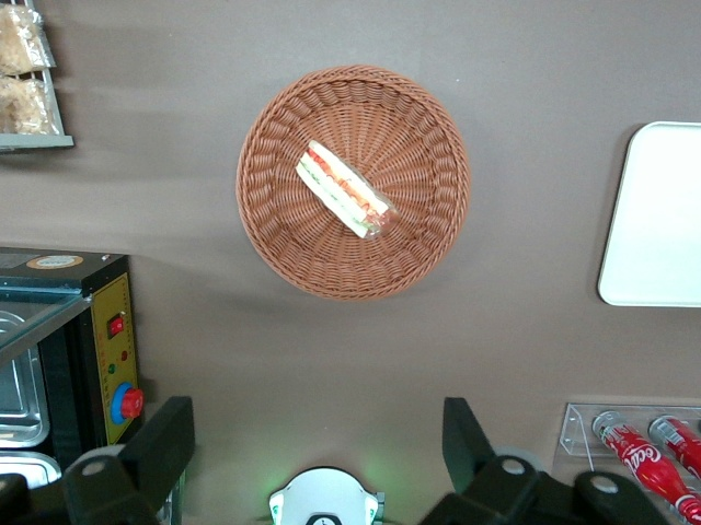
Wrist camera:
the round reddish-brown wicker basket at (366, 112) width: 29.1 cm
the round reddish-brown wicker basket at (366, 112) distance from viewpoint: 54.5 cm
